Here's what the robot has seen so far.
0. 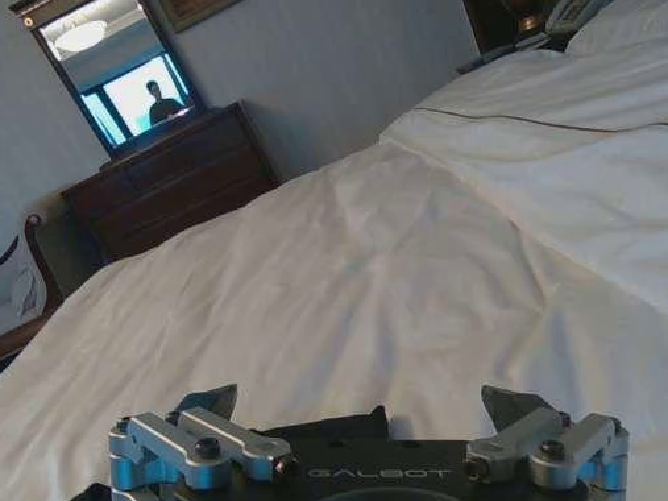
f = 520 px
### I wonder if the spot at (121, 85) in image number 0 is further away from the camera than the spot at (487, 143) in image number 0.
Yes.

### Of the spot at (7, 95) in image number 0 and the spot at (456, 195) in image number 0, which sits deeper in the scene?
The spot at (7, 95) in image number 0, I'd say.

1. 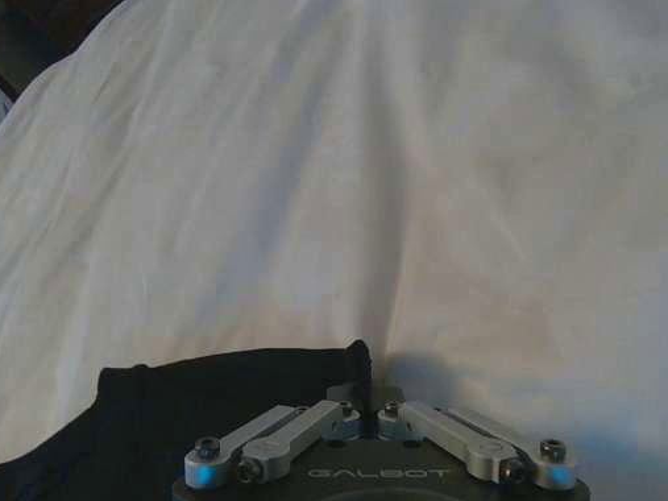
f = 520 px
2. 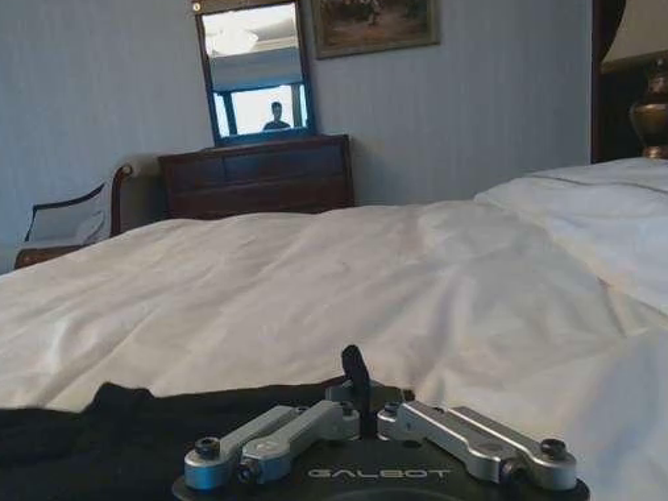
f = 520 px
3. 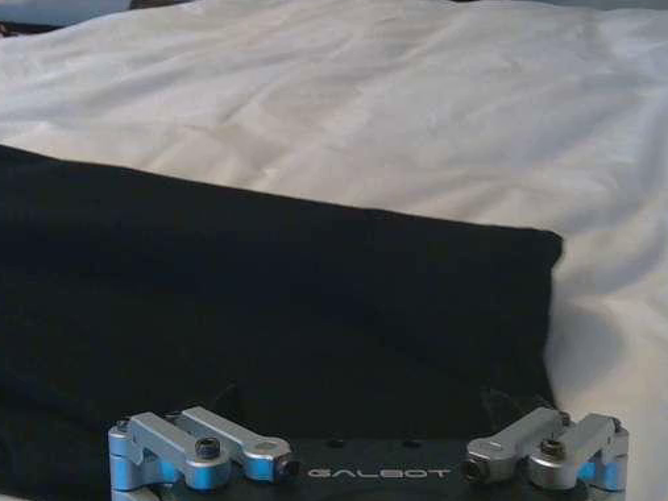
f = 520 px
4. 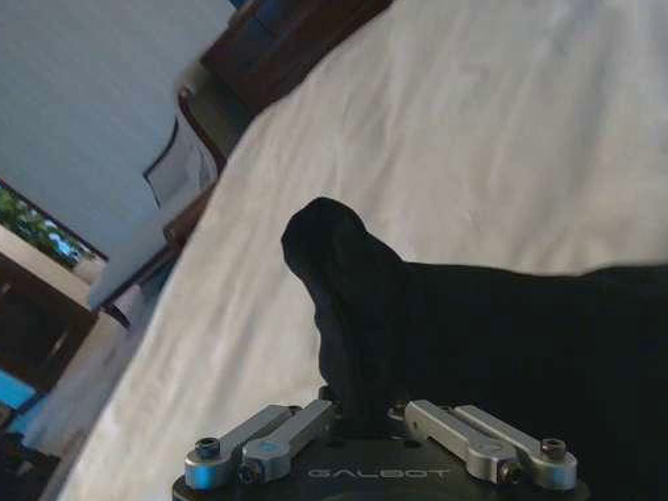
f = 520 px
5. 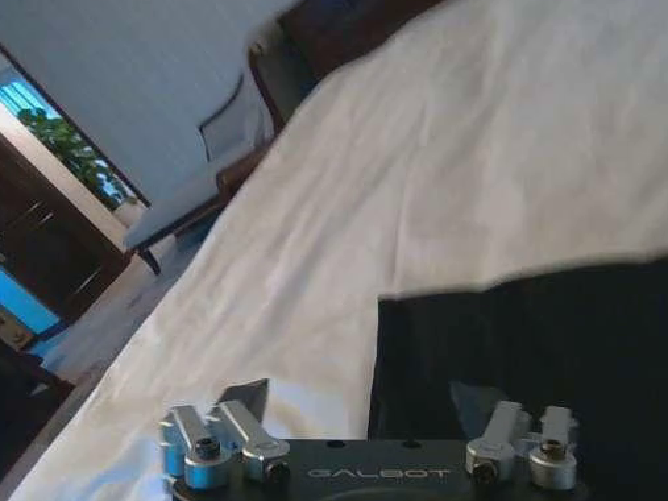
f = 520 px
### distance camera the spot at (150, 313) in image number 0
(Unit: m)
Its depth is about 1.020 metres.

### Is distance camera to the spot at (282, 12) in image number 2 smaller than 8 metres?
Yes.

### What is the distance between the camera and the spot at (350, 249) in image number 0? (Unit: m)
The depth is 0.878 metres.

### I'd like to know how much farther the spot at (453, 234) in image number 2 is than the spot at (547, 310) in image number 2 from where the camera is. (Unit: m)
0.347 metres.

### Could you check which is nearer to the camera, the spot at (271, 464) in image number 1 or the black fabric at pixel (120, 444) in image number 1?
The closer one is the spot at (271, 464) in image number 1.

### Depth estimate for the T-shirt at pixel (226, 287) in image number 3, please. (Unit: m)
Maybe 0.252 metres.

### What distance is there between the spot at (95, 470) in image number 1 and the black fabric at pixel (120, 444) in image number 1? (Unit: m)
0.019 metres or so.

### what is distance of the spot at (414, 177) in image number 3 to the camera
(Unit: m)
Around 0.375 metres.

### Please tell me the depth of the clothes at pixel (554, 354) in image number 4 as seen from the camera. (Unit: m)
Close to 0.233 metres.

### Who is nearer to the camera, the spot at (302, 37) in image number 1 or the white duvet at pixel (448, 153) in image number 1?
The white duvet at pixel (448, 153) in image number 1 is nearer the lens.

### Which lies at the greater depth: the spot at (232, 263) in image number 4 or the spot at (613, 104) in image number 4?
The spot at (232, 263) in image number 4.

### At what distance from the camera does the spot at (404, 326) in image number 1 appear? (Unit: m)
Roughly 0.218 metres from the viewpoint.

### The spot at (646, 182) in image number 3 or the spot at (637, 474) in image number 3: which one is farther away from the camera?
The spot at (646, 182) in image number 3 lies farther out.

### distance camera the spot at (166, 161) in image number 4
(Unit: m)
I'd estimate 3.775 metres.

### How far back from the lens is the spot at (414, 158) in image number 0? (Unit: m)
The camera is 1.196 metres from the spot at (414, 158) in image number 0.

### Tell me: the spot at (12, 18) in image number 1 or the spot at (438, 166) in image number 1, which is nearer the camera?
Going with the spot at (438, 166) in image number 1.

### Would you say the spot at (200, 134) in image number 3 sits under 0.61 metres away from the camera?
Yes.

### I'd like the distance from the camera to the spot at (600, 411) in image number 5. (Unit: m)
About 0.243 metres.

